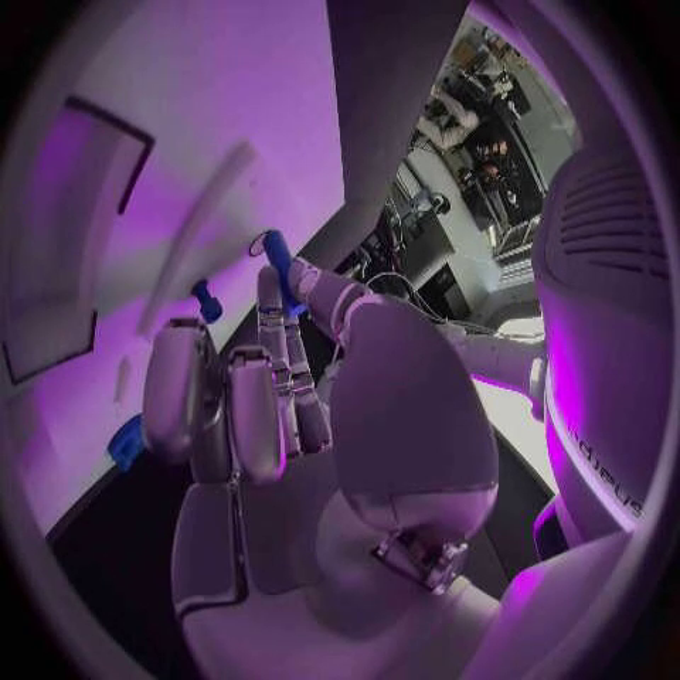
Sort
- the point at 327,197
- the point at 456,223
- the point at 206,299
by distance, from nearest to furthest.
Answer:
the point at 206,299 → the point at 327,197 → the point at 456,223

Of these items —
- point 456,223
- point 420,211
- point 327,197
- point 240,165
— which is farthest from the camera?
point 456,223

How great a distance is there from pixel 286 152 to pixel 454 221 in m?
3.12

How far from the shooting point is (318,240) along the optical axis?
24.3cm

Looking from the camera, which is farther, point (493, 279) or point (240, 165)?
point (493, 279)

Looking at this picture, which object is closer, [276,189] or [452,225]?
[276,189]

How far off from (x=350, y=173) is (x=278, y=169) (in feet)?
0.32

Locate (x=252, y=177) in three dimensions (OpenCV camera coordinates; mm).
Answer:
(-41, -65, 77)

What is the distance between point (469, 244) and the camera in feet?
7.61

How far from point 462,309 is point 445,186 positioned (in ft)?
4.97

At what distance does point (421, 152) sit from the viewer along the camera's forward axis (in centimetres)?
206.8

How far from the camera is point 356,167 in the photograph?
0.15 metres

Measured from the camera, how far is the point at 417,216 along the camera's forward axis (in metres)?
1.29

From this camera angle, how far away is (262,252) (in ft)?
0.46

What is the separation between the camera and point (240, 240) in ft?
0.34

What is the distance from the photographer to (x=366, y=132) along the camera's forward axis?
11.4cm

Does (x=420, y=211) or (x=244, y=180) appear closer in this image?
(x=244, y=180)

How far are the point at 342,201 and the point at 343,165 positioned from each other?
0.218ft

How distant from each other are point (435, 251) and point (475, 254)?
5.986 feet

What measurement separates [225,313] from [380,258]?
2.030ft

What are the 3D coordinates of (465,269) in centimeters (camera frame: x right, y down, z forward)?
(197.4, -84.0, 240.7)

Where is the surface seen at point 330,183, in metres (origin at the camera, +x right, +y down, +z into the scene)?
(-0.004, -0.109, 0.145)

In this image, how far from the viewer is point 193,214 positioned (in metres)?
0.07
